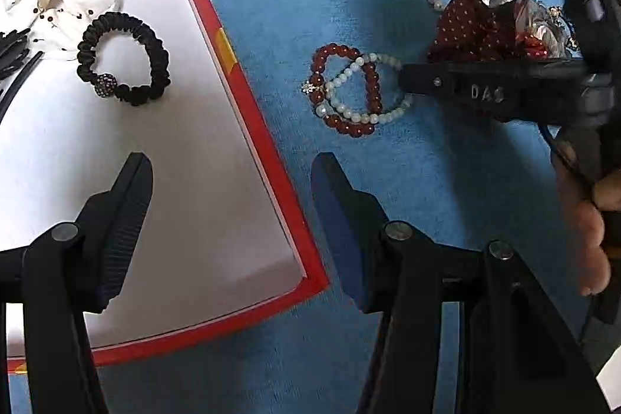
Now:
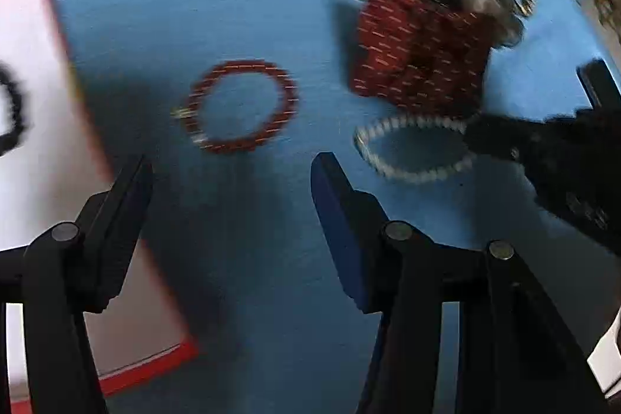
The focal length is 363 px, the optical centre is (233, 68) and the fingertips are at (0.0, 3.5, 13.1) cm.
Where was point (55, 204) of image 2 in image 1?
[193, 154]
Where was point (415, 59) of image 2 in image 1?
[487, 66]
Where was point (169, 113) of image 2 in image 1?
[298, 87]
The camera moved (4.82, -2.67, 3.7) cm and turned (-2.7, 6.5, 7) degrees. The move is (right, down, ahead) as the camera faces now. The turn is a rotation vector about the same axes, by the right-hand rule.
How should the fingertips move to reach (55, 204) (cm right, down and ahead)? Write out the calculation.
Match in image 1: (193, 154)
Lens distortion: too large to triangulate
Depth ≈ 15.4 cm
Right of the camera ≈ -8.7 cm
Down from the camera ≈ 6.7 cm
Offset = (right, down, depth) - fingertips = (-8.7, 6.7, 15.4) - (0.0, 3.5, 13.1) = (-8.7, 3.2, 2.3) cm
Would closing now pinch that exact spot? no
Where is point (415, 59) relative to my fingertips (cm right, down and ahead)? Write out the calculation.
Match in image 1: (487, 66)
Lens distortion: too large to triangulate
Depth ≈ 18.6 cm
Right of the camera ≈ 10.3 cm
Down from the camera ≈ -0.5 cm
Offset = (right, down, depth) - fingertips = (10.3, -0.5, 18.6) - (0.0, 3.5, 13.1) = (10.3, -4.0, 5.5) cm
Would closing now pinch that exact spot? no
